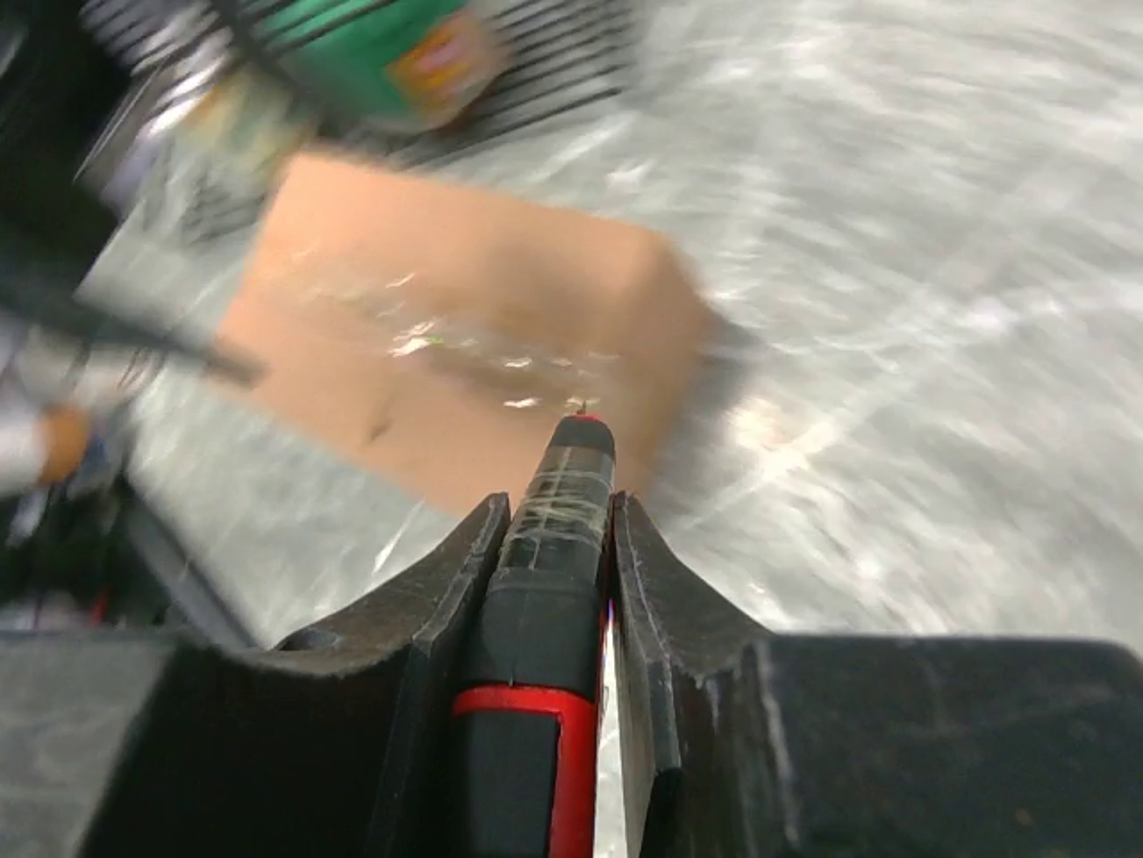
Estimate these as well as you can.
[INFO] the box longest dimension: 28 centimetres
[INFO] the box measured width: 16 centimetres
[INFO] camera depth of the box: 37 centimetres
